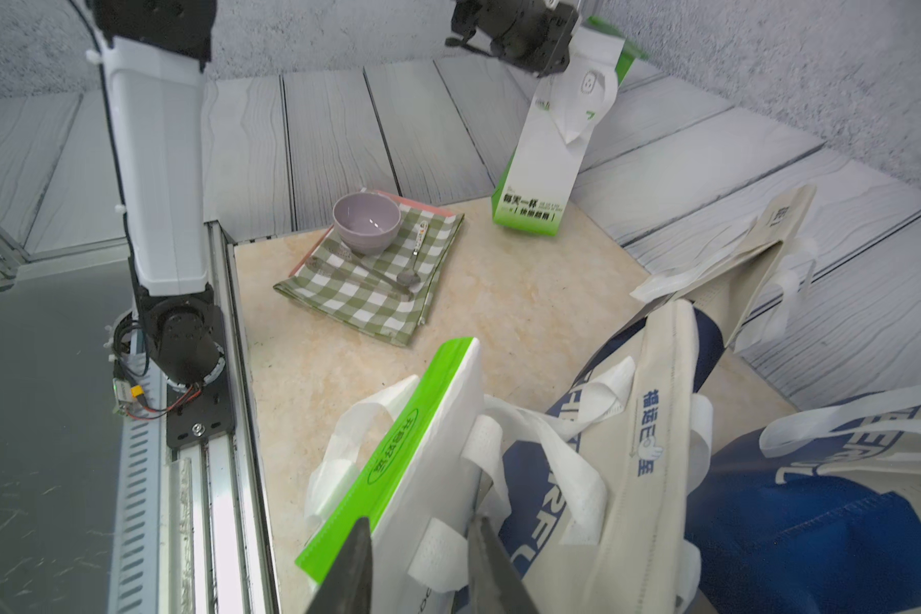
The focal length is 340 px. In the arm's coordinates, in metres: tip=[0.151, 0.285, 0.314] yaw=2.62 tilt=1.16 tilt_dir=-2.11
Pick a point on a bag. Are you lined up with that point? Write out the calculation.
Bag: pixel (803, 527)
Where the gripper would land if lowered vertically: (415, 566)
Error right in the picture ~ 0.302 m
Error up in the picture ~ 0.041 m
Picture right, in the arm's axes = (cos(yaw), sin(yaw)) = (cos(2.62), sin(2.62)) = (-0.867, 0.498)
Picture up, in the arm's axes = (-sin(yaw), cos(yaw)) = (-0.498, -0.867)
Move = error right * picture right + error up * picture up = 0.302 * (-0.867, 0.498) + 0.041 * (-0.498, -0.867) = (-0.282, 0.115) m
New position = tip + move = (0.151, 0.285) + (-0.282, 0.115) = (-0.131, 0.400) m
Distance to move = sqrt((-0.282)**2 + 0.115**2) = 0.305 m
Lined up (within 0.02 m)? 0.305 >= 0.02, so no
